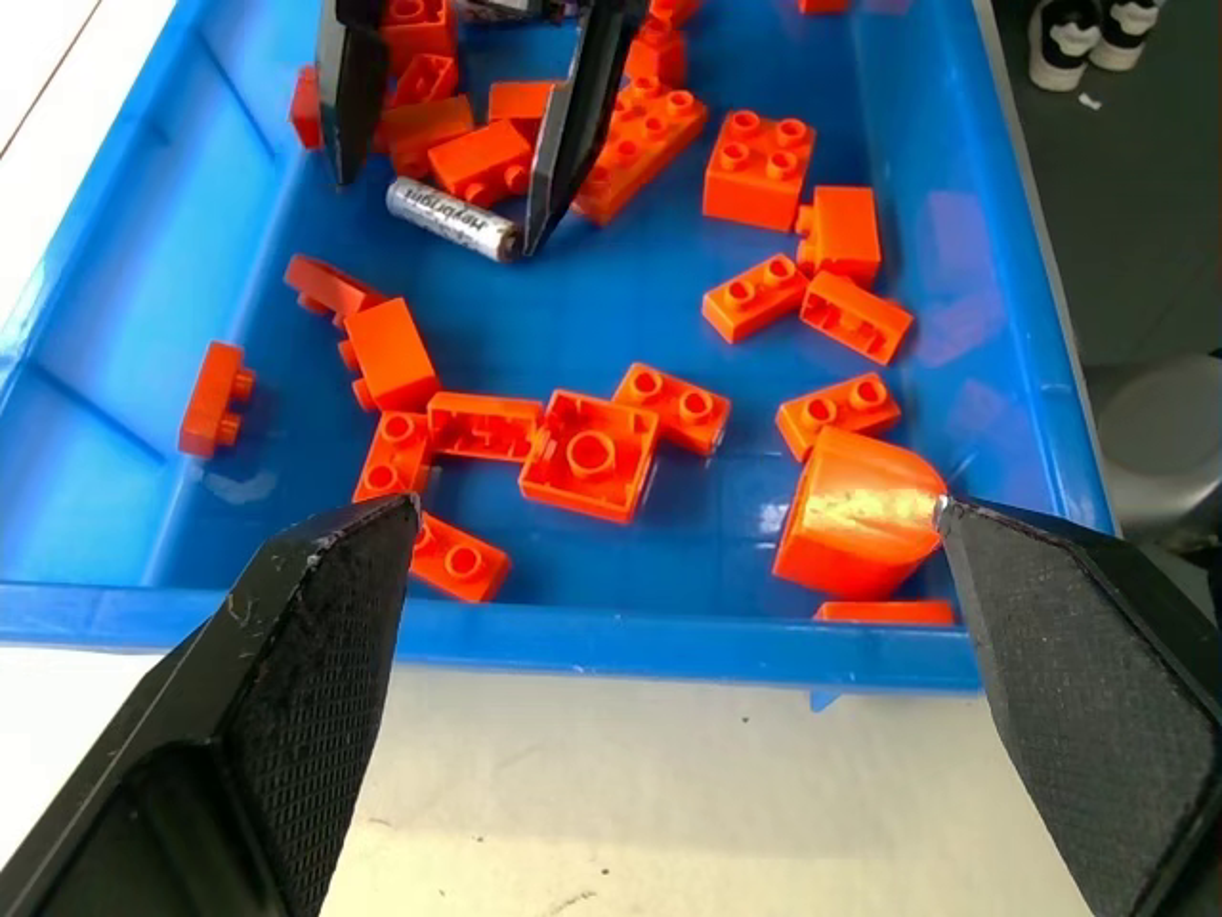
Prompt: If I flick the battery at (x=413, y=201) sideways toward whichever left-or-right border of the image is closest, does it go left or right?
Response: Left

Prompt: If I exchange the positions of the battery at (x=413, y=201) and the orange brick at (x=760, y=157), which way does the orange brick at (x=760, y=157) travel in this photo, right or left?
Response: Left

